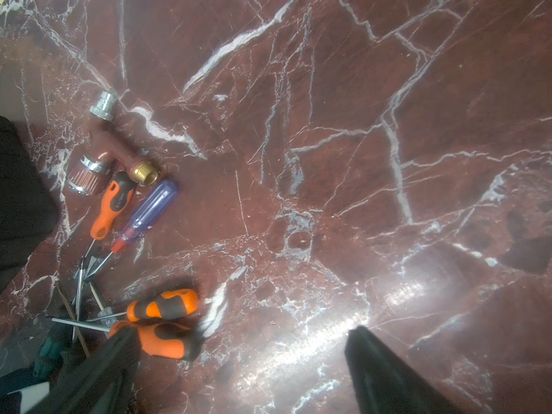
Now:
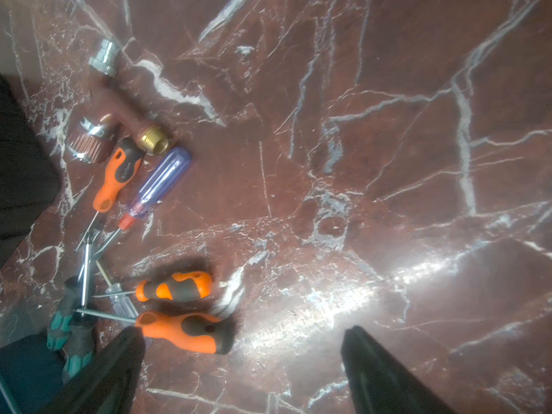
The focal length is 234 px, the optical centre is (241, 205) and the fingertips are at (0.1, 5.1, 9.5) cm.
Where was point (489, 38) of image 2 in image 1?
[403, 87]
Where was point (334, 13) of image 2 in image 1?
[288, 69]
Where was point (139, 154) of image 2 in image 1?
[131, 185]
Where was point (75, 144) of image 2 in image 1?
[75, 179]
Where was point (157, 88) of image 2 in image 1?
[148, 129]
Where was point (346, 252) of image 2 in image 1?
[313, 262]
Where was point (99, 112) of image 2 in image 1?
[97, 151]
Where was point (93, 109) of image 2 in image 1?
[92, 149]
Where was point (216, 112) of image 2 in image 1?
[199, 148]
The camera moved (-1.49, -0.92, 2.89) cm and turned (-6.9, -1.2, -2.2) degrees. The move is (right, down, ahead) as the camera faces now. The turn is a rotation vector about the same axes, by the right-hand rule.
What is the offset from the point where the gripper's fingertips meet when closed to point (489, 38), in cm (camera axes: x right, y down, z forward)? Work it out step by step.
Match in image 1: (403, 87)
Lens distortion: small
Without the rotation = (403, 87) rotated by (6.9, 1.2, 2.2) degrees = (428, 54)
Parallax in x = 428 - 489 = -61 px
Pixels from centre = 428 - 241 = 187 px
Depth = (focal length * move right - pixels from centre * move ahead) / parallax = (234 * (-1.49) - 187 * 2.89) / (-61) = (-348.66 - 540.43) / (-61) = -889.09 / (-61) = 14.6 cm
Right of the camera ~ 15.6 cm
Down from the camera ~ -9.7 cm
Offset = (right, down, depth) - fingertips = (15.6, -9.7, 14.6) - (0.1, 5.1, 9.5) = (15.5, -14.8, 5.1) cm
Would closing now pinch that exact spot? no
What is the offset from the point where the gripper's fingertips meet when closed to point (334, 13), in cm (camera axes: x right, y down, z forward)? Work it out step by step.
Match in image 1: (288, 69)
Lens distortion: small
Without the rotation = (288, 69) rotated by (6.9, 1.2, 2.2) degrees = (303, 30)
Parallax in x = 303 - 334 = -31 px
Pixels from centre = 303 - 241 = 62 px
Depth = (focal length * move right - pixels from centre * move ahead) / parallax = (234 * (-1.49) - 62 * 2.89) / (-31) = (-348.66 - 179.18) / (-31) = -527.84 / (-31) = 17.0 cm
Right of the camera ~ 6.8 cm
Down from the camera ~ -13.0 cm
Offset = (right, down, depth) - fingertips = (6.8, -13.0, 17.0) - (0.1, 5.1, 9.5) = (6.7, -18.1, 7.5) cm
Would closing now pinch that exact spot? no
